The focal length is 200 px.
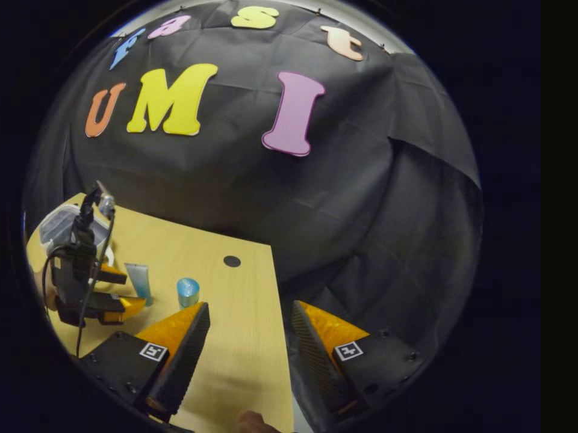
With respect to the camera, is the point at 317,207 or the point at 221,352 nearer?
the point at 221,352

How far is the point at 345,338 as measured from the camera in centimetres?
8.5

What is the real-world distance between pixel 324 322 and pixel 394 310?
75.8 centimetres

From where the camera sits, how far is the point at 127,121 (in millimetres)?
474

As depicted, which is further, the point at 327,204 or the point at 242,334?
the point at 327,204

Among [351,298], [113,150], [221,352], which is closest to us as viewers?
[221,352]

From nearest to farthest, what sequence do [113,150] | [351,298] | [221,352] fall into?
1. [221,352]
2. [113,150]
3. [351,298]

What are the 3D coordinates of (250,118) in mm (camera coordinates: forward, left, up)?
(560, 107, 365)

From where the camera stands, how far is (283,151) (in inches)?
24.87

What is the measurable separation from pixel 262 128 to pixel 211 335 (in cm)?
67.4

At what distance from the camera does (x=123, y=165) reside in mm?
541

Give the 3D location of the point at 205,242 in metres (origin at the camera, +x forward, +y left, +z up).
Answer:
(0.645, 0.291, -0.102)

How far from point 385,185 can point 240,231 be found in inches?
25.43

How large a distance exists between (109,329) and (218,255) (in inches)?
17.25

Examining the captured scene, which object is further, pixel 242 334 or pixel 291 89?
pixel 291 89

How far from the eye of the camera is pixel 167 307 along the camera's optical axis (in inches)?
13.68

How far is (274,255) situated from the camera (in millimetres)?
819

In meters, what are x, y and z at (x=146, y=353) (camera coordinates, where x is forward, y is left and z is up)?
(0.045, 0.056, -0.065)

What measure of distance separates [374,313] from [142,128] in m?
1.243

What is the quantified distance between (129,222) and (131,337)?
0.729m

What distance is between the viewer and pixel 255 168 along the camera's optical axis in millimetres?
646

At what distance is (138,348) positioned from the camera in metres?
0.047

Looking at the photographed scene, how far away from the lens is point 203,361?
259mm
